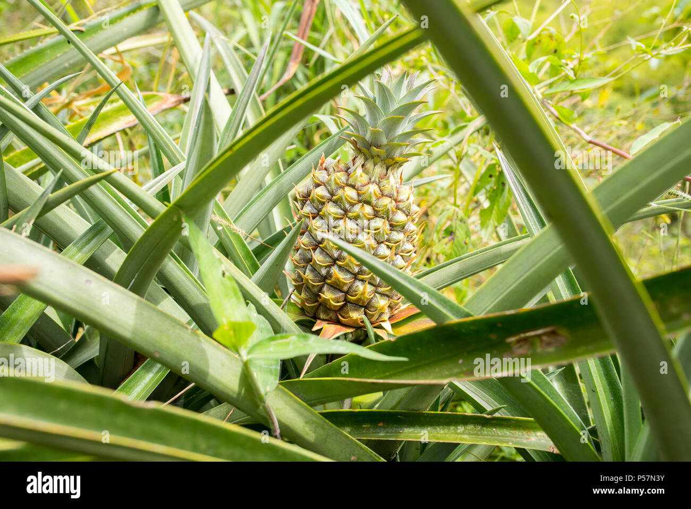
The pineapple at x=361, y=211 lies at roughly 0.48 m from the camera.
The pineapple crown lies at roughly 0.49 m from the camera.
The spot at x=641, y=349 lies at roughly 0.24 m from the camera.
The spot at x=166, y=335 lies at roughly 0.32 m from the camera.
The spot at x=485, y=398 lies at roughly 0.45 m from the camera.
